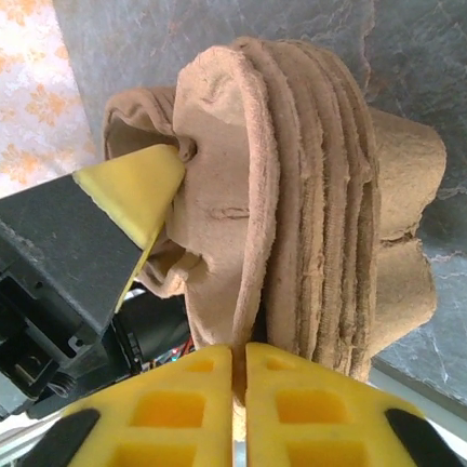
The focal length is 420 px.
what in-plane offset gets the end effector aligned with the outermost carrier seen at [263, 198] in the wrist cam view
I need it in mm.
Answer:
4 right; 35 up
